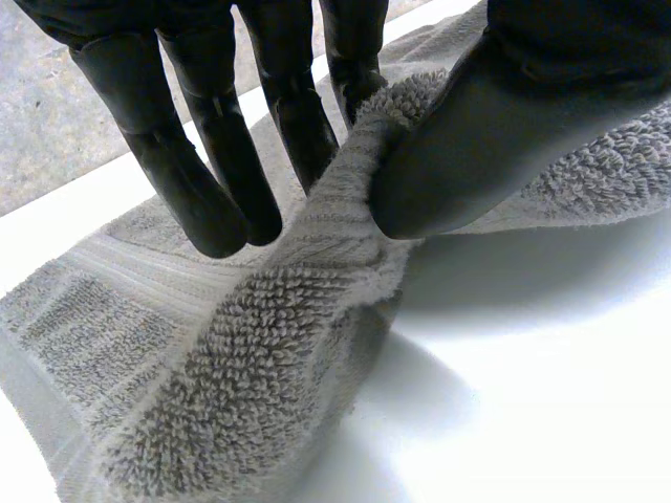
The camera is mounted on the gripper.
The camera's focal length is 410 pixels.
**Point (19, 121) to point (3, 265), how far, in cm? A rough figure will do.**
I get 22 centimetres.

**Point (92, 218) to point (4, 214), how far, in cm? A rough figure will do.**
I get 21 centimetres.

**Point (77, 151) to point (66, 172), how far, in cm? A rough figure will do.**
I get 3 centimetres.

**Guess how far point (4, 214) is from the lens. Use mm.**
Approximately 531 millimetres.

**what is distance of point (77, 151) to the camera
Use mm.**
Somewhere near 557 millimetres.

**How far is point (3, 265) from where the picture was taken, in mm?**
398 millimetres.

